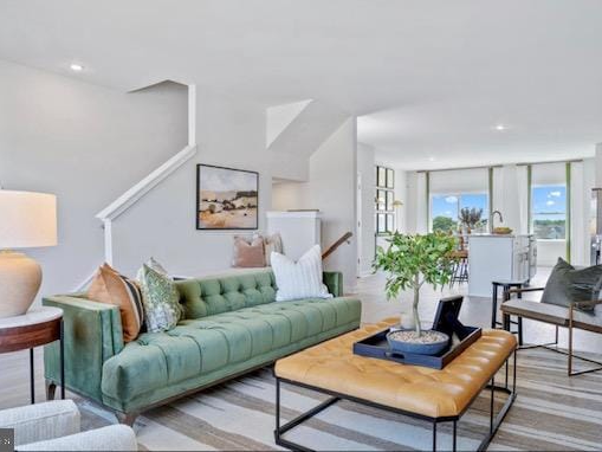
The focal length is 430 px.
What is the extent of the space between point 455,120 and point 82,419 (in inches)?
240

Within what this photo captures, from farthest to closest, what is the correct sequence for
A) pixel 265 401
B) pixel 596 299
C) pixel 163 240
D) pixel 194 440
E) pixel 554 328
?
1. pixel 163 240
2. pixel 554 328
3. pixel 596 299
4. pixel 265 401
5. pixel 194 440

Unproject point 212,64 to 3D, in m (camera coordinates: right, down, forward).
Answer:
(-0.90, -1.64, 4.47)

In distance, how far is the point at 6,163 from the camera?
4.37 m

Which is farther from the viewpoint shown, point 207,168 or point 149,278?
point 207,168

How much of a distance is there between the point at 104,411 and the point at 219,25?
2893mm

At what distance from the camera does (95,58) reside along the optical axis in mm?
4324

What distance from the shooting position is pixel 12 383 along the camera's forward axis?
2845mm

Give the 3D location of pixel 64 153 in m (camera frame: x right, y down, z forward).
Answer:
(-2.57, -0.79, 4.85)

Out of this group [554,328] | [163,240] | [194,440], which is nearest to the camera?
[194,440]

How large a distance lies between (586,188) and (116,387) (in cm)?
1109

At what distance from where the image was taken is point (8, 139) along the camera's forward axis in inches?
173

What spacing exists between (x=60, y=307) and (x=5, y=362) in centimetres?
135

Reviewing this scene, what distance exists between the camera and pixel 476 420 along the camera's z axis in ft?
6.51

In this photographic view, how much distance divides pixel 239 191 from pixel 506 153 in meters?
6.54

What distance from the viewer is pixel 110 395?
209 centimetres

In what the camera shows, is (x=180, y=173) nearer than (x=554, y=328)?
No

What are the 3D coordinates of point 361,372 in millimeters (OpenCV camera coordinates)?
(239, 577, 1709)

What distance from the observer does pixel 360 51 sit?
4.00 metres

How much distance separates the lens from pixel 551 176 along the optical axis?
1046 cm

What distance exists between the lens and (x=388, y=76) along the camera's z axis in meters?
4.67

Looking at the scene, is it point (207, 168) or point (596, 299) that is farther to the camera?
point (207, 168)

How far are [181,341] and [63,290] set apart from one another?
123 inches
